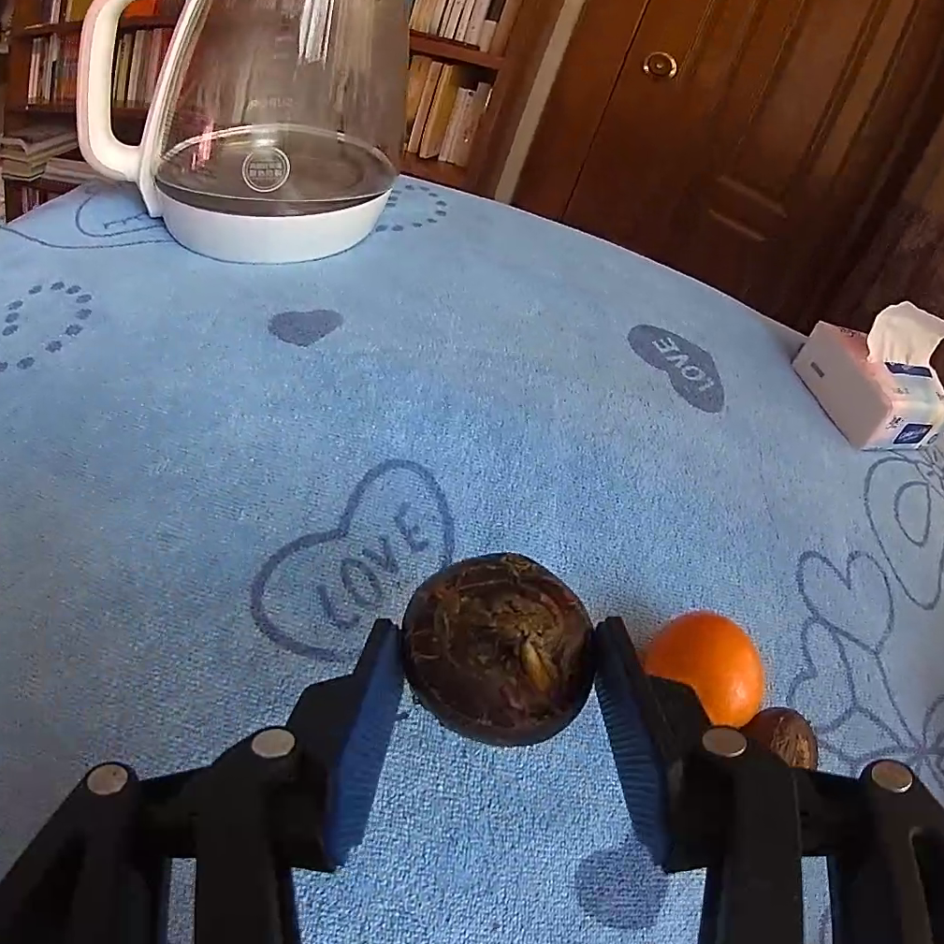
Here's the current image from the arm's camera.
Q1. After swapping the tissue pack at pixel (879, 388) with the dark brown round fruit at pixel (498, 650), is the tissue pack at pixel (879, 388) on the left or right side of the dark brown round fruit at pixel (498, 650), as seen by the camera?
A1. Left

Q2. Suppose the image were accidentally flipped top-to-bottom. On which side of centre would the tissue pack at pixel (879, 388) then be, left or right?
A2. Right

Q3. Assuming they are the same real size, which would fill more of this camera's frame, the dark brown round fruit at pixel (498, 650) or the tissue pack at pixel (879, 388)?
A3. The dark brown round fruit

